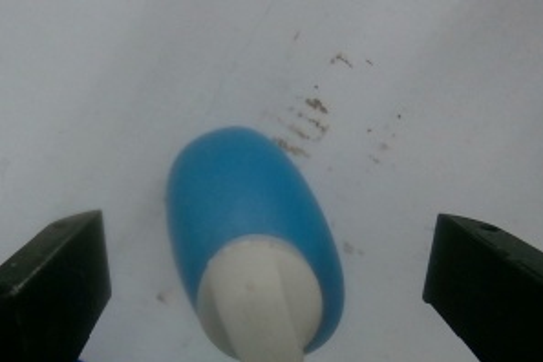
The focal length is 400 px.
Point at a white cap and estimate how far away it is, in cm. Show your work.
Position in the image: (260, 302)
Opposite edges: (215, 256), (304, 345)
Apparent span = sqrt((304 - 215)**2 + (345 - 256)**2) = 126 px
Real span ~ 3.2 cm
Distance = focal length * real span / apparent span = 400 * 3.2 / 126 = 10.2 cm
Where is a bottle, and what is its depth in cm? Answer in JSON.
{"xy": [255, 249], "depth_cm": 10.3}
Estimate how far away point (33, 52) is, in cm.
28.0
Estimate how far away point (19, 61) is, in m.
0.282
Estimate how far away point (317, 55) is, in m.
0.267
